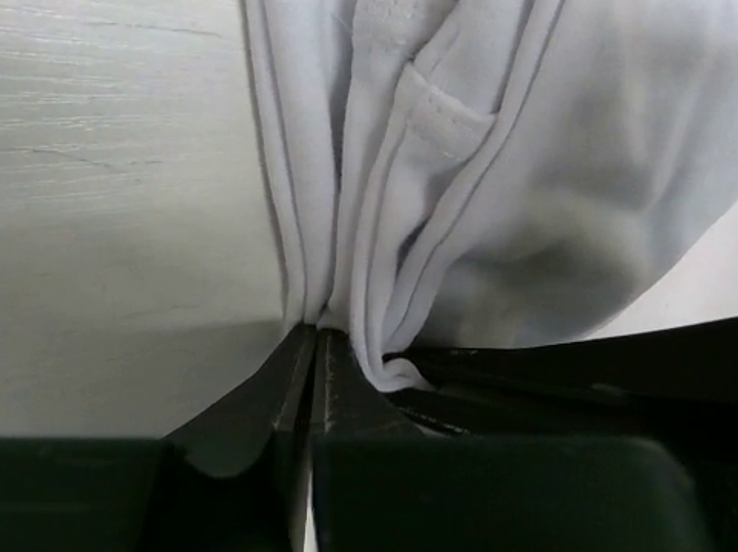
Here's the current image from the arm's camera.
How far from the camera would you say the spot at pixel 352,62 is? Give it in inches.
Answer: ~4.8 in
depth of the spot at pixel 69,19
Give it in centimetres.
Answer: ~8.7 cm
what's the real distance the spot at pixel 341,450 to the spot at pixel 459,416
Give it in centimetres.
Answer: ~9.9 cm
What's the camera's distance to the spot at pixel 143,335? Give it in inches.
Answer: ~4.8 in
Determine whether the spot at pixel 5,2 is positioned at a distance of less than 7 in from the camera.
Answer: Yes
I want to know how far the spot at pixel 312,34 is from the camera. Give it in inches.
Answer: ~4.4 in
